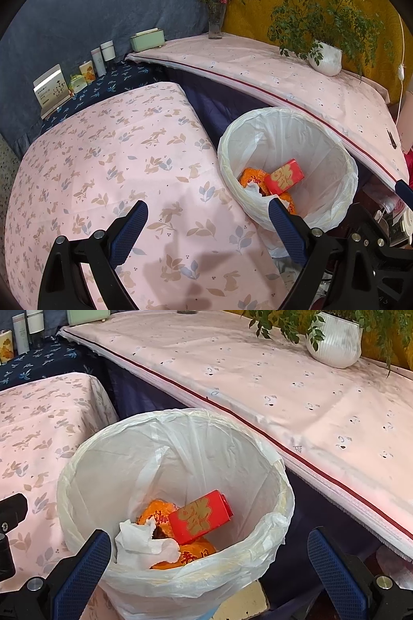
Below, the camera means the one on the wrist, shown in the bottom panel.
What's the actual width across the red box at [201, 516] in m? Answer in JSON.
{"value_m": 0.053}
How long is the red box at [201, 516] physically in m? Answer in JSON.
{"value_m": 0.097}
I want to know how far the red box at [201, 516] is from the camera. (in m) Answer in JSON.
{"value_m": 0.359}
